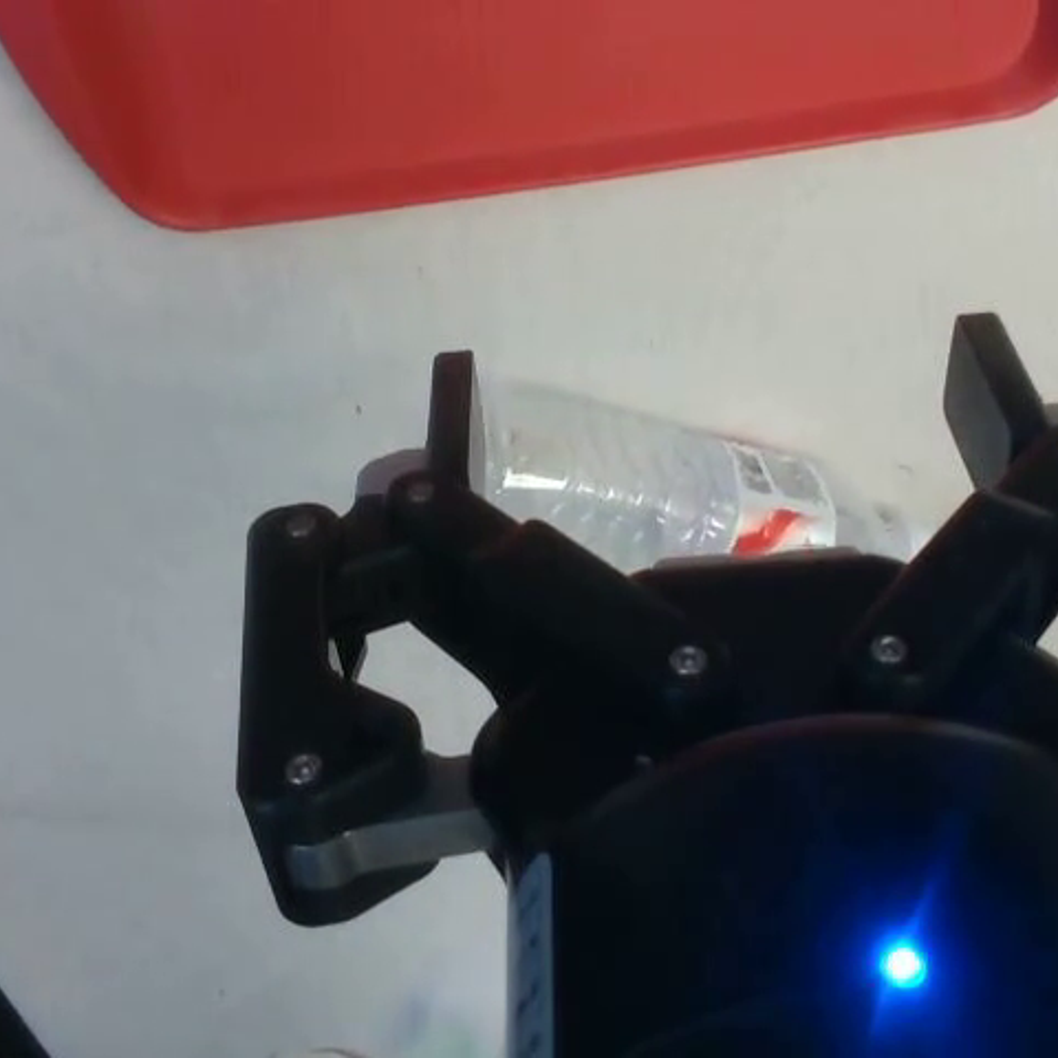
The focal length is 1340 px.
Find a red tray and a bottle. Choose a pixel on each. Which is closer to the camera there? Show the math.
Red tray: at (219, 111), depth ≈ 47.0 cm
Bottle: at (644, 490), depth ≈ 54.5 cm
Compare the depths: 47.0 < 54.5
Closer: red tray
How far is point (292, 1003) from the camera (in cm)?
86.5
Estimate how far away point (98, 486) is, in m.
0.57
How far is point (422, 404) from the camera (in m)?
0.57
